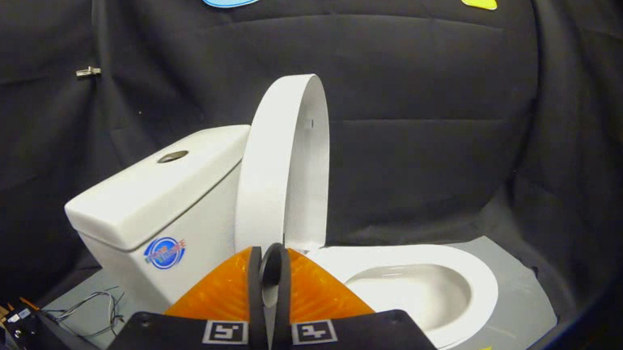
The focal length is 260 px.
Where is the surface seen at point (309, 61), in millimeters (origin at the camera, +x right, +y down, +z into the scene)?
(3, -360, 679)

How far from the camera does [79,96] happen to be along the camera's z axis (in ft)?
1.957

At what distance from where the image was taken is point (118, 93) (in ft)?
2.307

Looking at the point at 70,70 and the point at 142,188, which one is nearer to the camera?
the point at 142,188

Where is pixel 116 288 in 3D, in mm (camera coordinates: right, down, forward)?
(-755, 574, 769)

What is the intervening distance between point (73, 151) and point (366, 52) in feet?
3.284

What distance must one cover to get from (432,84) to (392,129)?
0.206 meters

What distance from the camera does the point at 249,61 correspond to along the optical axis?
2.226 feet

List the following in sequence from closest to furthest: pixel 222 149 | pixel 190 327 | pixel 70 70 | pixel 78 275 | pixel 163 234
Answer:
1. pixel 190 327
2. pixel 163 234
3. pixel 222 149
4. pixel 70 70
5. pixel 78 275

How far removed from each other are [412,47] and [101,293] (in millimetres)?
1518

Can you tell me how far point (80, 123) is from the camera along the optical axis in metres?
0.623

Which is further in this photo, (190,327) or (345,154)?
(345,154)

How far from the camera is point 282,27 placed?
0.633m

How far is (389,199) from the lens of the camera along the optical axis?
895 mm

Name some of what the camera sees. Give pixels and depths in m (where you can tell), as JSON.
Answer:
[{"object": "floor panel", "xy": [517, 321]}, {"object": "tank", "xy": [159, 193], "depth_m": 0.213}, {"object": "cloth wall", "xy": [394, 86], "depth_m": 0.706}, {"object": "bowl", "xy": [424, 288]}, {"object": "flush button", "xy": [173, 156], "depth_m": 0.313}, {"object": "toilet lid", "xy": [285, 163]}]

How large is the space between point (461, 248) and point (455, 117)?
58.1cm

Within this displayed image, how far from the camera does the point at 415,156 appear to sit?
815 millimetres

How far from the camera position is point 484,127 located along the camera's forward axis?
2.521ft
